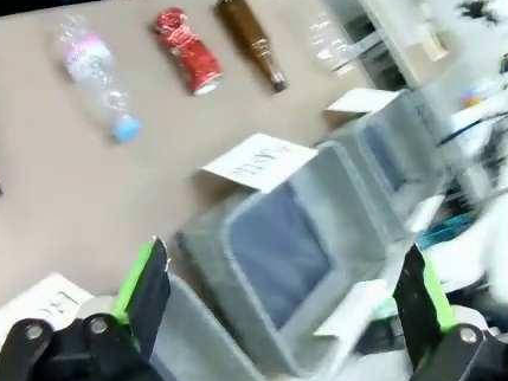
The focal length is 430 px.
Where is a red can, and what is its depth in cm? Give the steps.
Pixel: (200, 66)
Edge pixels: (165, 11), (212, 89)
Apparent size = √((212 − 165)² + (89 − 11)²) = 91 px
True size ≈ 13.6 cm
Depth = focal length × true size / apparent size = 430 × 13.6 / 91 = 64.3 cm
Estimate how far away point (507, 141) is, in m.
2.46
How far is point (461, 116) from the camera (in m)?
1.88
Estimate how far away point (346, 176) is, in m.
0.65
